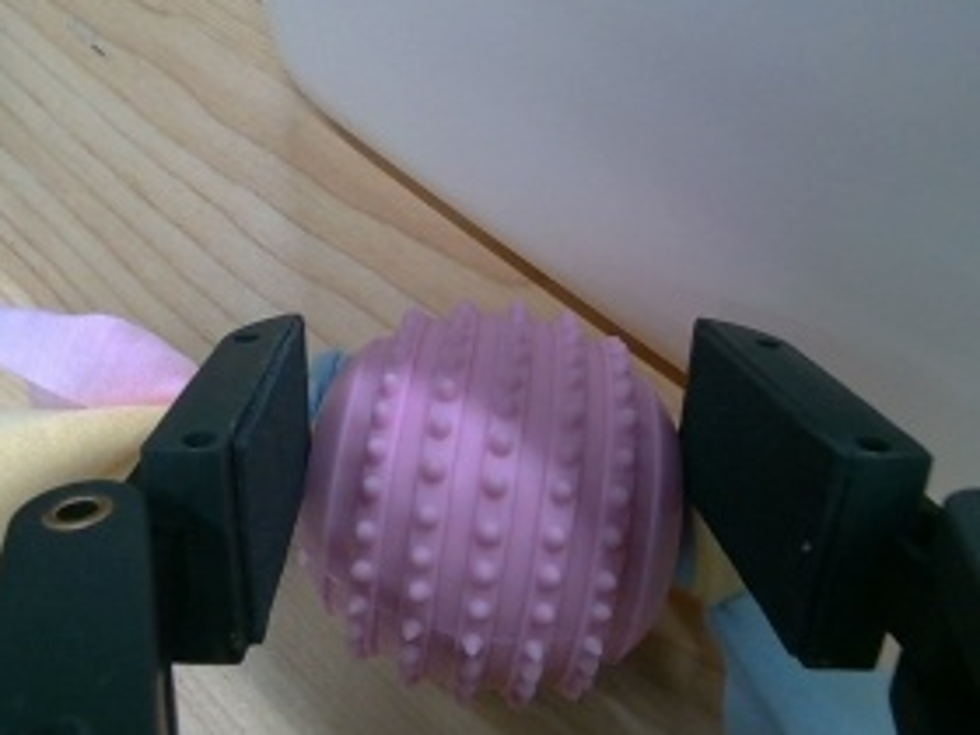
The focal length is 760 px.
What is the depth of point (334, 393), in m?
0.103
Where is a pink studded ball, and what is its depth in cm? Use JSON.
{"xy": [491, 512], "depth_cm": 8.9}
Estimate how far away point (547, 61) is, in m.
0.112
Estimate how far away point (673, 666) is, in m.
0.132
